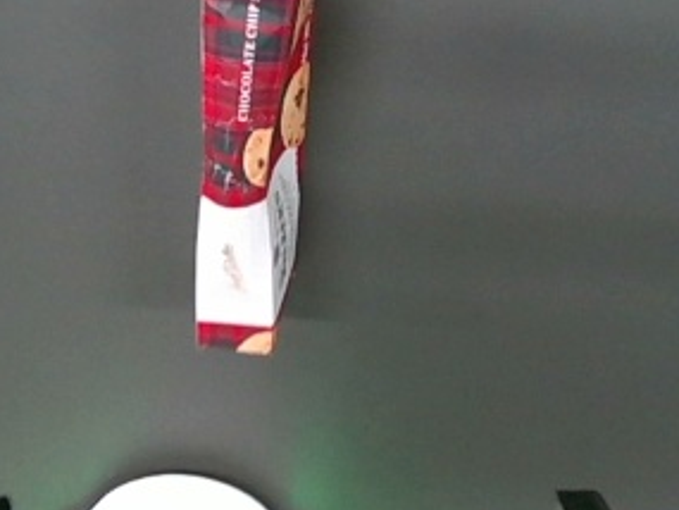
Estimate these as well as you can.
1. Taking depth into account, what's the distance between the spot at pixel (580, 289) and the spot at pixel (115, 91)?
Around 0.306 m, point to point.
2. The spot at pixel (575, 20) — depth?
Close to 0.499 m.
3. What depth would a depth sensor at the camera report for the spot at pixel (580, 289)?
Looks like 0.578 m.
